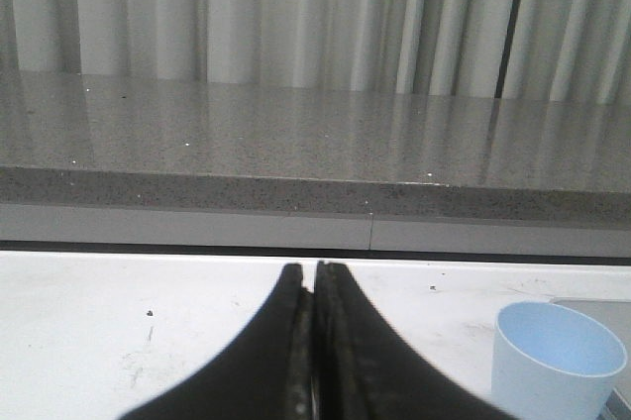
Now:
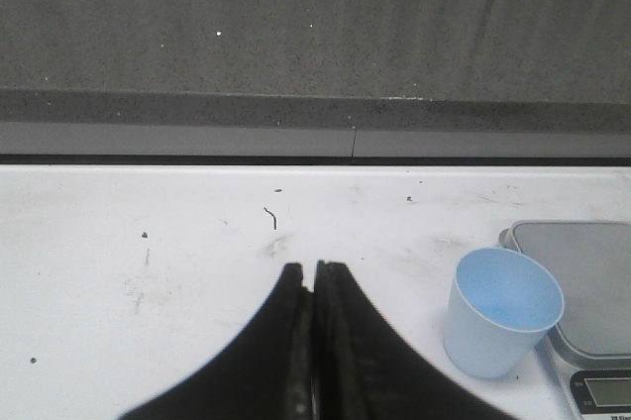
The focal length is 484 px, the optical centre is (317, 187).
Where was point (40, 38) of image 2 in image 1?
[72, 137]
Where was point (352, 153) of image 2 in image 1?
[369, 245]
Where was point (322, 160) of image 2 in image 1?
[339, 253]
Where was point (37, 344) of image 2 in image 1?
[14, 415]
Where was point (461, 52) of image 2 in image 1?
[470, 155]
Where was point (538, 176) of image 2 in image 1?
[566, 272]
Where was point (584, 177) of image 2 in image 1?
[615, 274]
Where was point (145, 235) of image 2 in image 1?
[150, 313]
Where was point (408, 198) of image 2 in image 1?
[432, 287]
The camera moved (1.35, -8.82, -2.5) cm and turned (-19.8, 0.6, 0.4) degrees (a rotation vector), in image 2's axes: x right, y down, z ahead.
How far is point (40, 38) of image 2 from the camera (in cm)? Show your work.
In image 1: (72, 137)
Lens distortion: small
Corrected for the turn = (72, 137) rotated by (19.8, -0.6, -0.4) degrees = (39, -45)
Parallax in y = -45 − 38 = -83 px
Pixels from centre = -45 − 187 = -232 px
Depth = (focal length × move down − pixels from centre × move ahead) ÷ parallax = (484 × (-8.82) − (-232) × (-2.5)) ÷ (-83) = (-4268.88 − 580) ÷ (-83) = -4848.88 ÷ (-83) = 58.4 cm
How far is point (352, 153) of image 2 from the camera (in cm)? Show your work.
In image 1: (369, 245)
Lens distortion: small
Corrected for the turn = (369, 245) rotated by (19.8, -0.6, -0.4) degrees = (365, 75)
Parallax in y = 75 − 153 = -78 px
Pixels from centre = 75 − 187 = -112 px
Depth = (focal length × move down − pixels from centre × move ahead) ÷ parallax = (484 × (-8.82) − (-112) × (-2.5)) ÷ (-78) = (-4268.88 − 280) ÷ (-78) = -4548.88 ÷ (-78) = 58.3 cm
